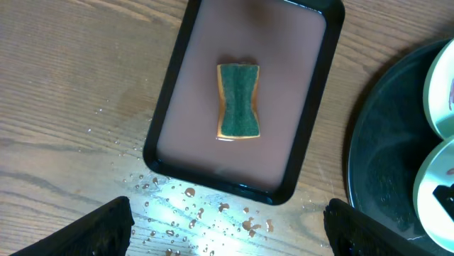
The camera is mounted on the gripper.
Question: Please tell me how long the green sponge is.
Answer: 92 mm

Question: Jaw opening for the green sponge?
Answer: 45 mm

